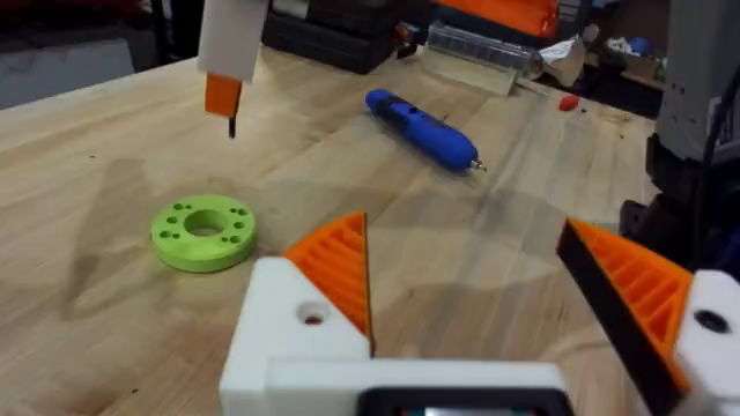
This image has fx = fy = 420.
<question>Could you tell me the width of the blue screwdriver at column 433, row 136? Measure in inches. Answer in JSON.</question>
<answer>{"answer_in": 1.8}</answer>
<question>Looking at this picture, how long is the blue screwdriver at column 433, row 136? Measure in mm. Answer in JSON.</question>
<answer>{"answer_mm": 213}</answer>
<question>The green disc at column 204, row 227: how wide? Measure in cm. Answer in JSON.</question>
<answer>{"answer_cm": 8.5}</answer>
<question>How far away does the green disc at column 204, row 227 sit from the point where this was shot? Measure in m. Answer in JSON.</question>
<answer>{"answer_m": 0.395}</answer>
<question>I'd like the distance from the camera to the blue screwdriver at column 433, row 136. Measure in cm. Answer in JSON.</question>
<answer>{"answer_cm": 55.2}</answer>
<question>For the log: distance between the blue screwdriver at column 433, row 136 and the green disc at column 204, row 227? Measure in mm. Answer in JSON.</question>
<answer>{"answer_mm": 308}</answer>
